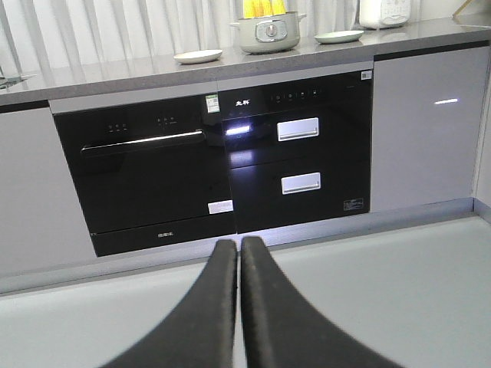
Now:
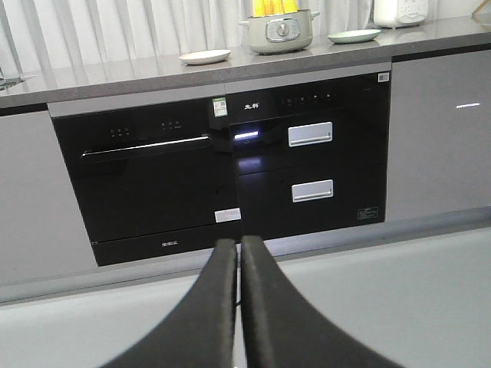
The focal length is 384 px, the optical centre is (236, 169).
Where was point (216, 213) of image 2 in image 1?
[209, 205]
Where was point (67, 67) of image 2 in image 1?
[65, 66]
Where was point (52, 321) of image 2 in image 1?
[53, 309]
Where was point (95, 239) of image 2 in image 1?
[94, 231]
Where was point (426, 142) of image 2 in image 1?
[407, 137]
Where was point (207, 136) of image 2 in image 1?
[201, 131]
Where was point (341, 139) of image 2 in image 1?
[326, 133]
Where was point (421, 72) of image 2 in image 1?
[401, 70]
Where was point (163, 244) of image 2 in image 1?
[159, 235]
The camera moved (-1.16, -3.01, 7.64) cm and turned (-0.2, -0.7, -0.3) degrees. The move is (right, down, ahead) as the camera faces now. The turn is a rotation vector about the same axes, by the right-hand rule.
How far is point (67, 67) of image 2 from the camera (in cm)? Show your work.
Same point in image 1: (65, 66)
Lens distortion: small
Without the rotation = (65, 66) rotated by (0.2, 0.7, 0.3) degrees = (71, 64)
Shift in x = 71 - 67 = 4 px, too small to triangulate
Depth ~ 182.9 cm
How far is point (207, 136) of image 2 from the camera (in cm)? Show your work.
Same point in image 1: (201, 131)
Lens distortion: small
Without the rotation = (201, 131) rotated by (0.2, 0.7, 0.3) degrees = (206, 130)
Shift in y = 130 - 136 = -6 px, too small to triangulate
Depth ~ 134.1 cm
